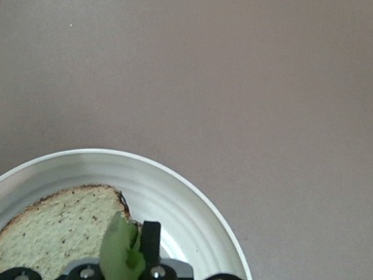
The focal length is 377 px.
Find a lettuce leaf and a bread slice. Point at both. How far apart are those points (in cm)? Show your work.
Lettuce leaf: pixel (122, 263), depth ≈ 11.6 cm
Bread slice: pixel (48, 239), depth ≈ 23.0 cm
Offset in the image plane ≈ 6.6 cm
Depth offset = 23.0 − 11.6 = 11.4 cm
Total distance = √(offset in the image plane² + depth offset²) = √(6.6² + 11.4²) = 13.2 cm
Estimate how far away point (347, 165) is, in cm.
27.1
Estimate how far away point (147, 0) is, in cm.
31.4
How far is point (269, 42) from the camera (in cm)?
30.4
